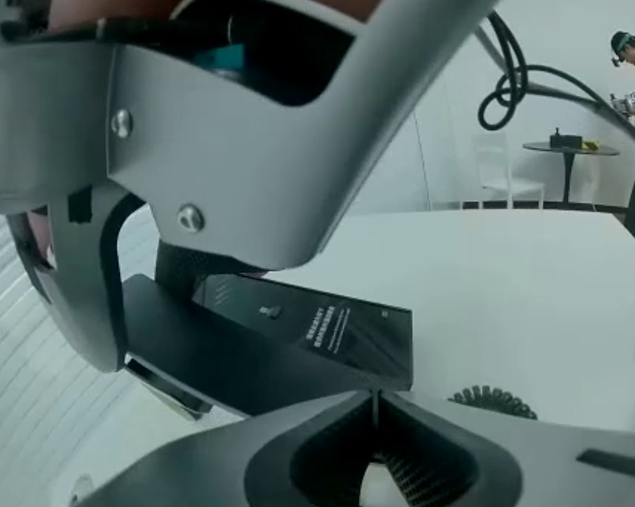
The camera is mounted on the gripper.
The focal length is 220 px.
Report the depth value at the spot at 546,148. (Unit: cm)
Looks like 98.4 cm.

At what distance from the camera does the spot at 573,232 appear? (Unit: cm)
Roughly 21.1 cm.

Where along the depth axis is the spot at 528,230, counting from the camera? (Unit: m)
0.264 m, roughly.

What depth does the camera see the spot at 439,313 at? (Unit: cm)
Roughly 20.8 cm from the viewpoint.

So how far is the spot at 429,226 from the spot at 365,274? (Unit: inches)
Somewhere around 7.2 in.

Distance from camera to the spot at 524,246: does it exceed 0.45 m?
No

